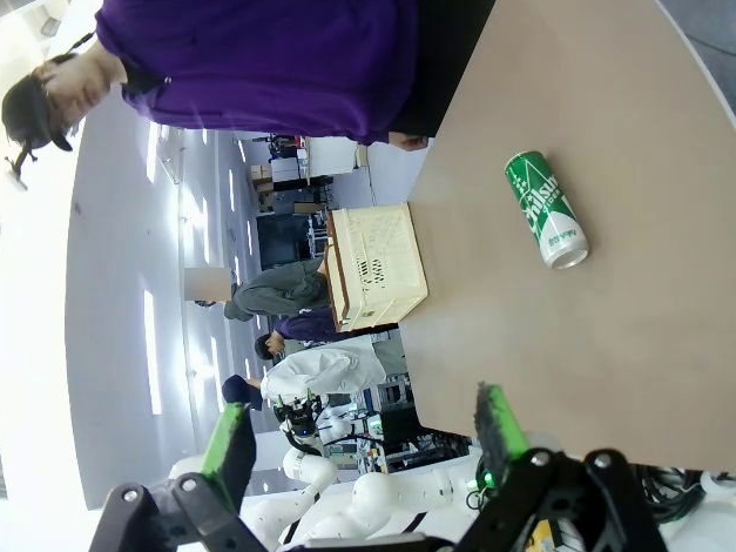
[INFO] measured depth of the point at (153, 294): 3.574 meters
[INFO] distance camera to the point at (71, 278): 2.095 meters
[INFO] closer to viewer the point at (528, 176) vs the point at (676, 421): the point at (676, 421)
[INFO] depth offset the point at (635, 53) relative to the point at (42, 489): -1.346 meters
